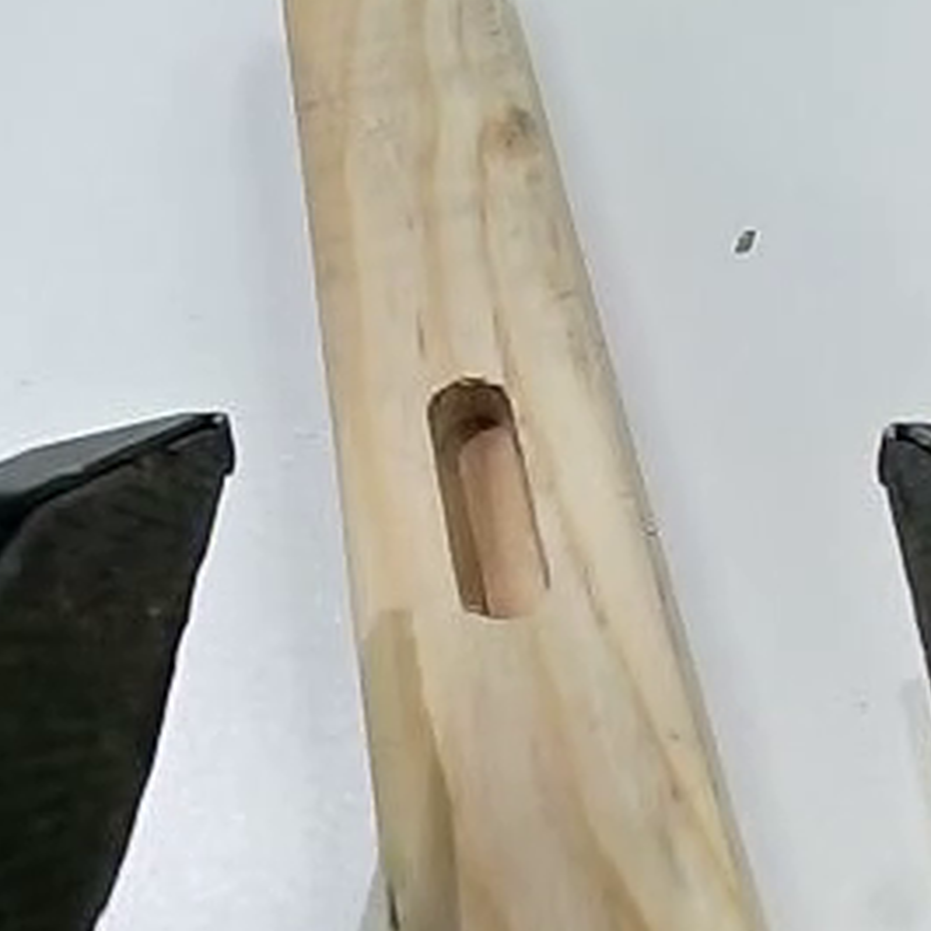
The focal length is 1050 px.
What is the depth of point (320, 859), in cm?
13.2
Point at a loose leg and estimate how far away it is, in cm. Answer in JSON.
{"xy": [509, 834], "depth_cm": 11.4}
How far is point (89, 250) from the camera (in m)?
0.173
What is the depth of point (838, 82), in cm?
19.6
